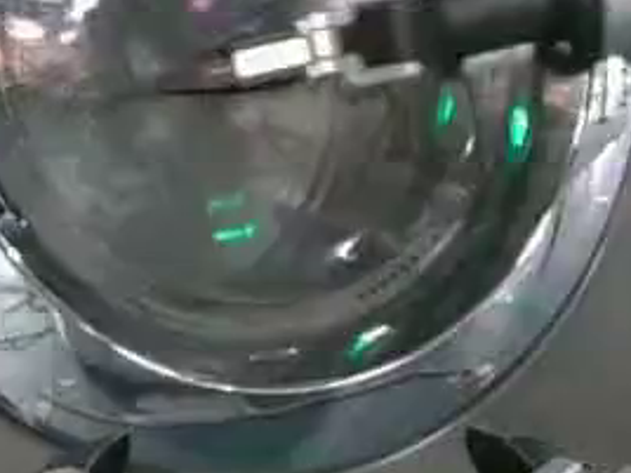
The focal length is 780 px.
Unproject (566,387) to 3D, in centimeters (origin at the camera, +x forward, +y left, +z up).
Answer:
(62.1, -19.7, -11.9)

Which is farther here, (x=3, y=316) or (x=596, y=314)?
(x=596, y=314)

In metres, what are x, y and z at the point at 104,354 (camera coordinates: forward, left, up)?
(0.452, 0.125, -0.070)

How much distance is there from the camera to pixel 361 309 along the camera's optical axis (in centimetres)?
52.8

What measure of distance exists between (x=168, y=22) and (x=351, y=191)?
0.164 metres

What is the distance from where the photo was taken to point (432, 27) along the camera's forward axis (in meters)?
0.329

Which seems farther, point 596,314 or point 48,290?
point 596,314

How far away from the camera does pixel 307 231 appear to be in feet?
1.749

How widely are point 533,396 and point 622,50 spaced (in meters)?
0.340

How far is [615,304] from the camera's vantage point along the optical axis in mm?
634

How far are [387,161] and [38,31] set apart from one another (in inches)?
9.44

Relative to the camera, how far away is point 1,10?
445 millimetres

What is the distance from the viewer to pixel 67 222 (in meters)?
0.470

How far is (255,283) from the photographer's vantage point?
20.53 inches

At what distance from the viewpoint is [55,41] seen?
464 mm

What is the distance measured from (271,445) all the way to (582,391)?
0.275 meters

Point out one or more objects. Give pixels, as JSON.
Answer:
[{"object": "door", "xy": [269, 95]}]
